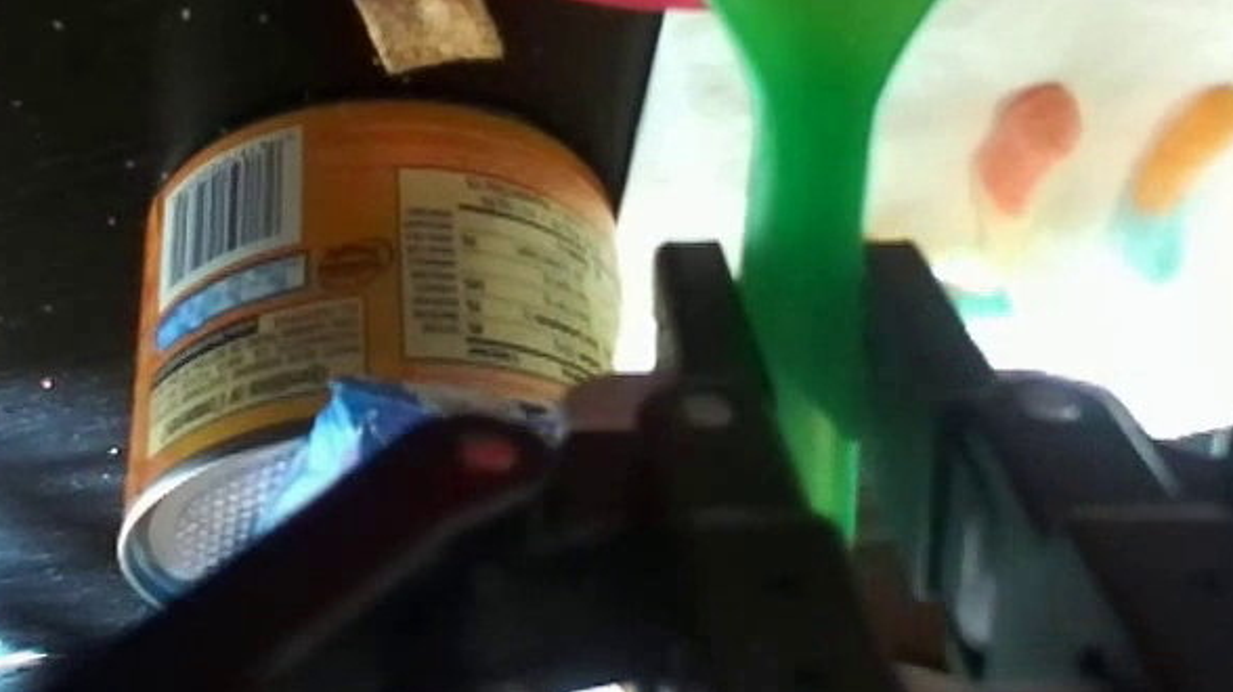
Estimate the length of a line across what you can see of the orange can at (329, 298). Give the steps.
True span ~ 8.4 cm
Edges: (131, 395), (591, 171)
Span in pixels = sqrt((591 - 131)**2 + (395 - 171)**2) = 512 px
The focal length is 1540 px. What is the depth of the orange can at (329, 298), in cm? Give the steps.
Depth = focal length * true span / span in pixels = 1540 * 8.4 / 512 = 25.3 cm
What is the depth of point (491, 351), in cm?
22.7
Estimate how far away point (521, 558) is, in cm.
11.5
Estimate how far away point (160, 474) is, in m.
0.23
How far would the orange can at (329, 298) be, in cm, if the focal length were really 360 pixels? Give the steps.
Depth = focal length * true span / span in pixels = 360 * 8.4 / 512 = 5.9 cm
